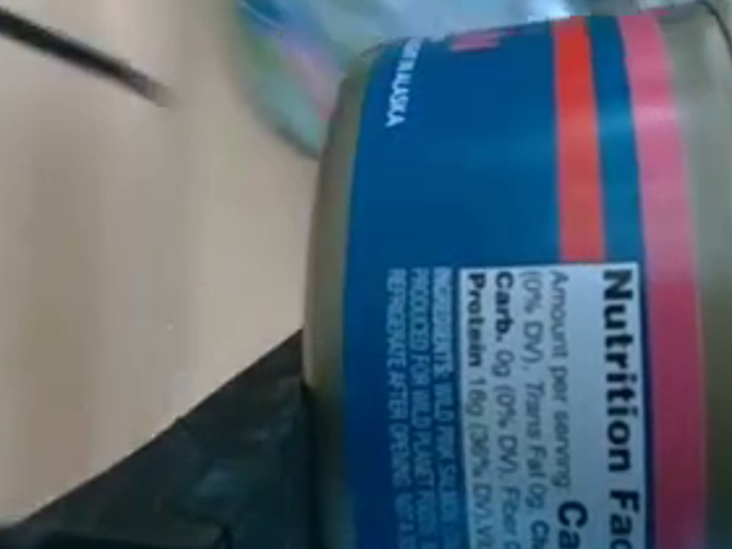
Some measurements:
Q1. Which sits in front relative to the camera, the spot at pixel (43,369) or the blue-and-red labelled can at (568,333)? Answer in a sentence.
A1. When the spot at pixel (43,369) and the blue-and-red labelled can at (568,333) are compared by distance to the camera, the closer is the blue-and-red labelled can at (568,333).

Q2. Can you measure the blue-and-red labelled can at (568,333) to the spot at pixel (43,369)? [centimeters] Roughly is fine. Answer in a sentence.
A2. Going straight from the blue-and-red labelled can at (568,333) to the spot at pixel (43,369) covers 32cm.

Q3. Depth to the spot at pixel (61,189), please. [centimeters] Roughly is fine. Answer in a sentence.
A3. The camera sees the spot at pixel (61,189) at a depth of 37cm.

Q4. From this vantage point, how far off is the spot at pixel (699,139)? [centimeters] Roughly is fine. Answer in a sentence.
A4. Looking through the camera, the spot at pixel (699,139) is about 8cm away.

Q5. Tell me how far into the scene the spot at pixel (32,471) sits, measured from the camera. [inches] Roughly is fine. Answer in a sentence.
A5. The distance from the camera to the spot at pixel (32,471) is 13in.

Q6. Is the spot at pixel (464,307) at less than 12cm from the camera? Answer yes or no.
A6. yes

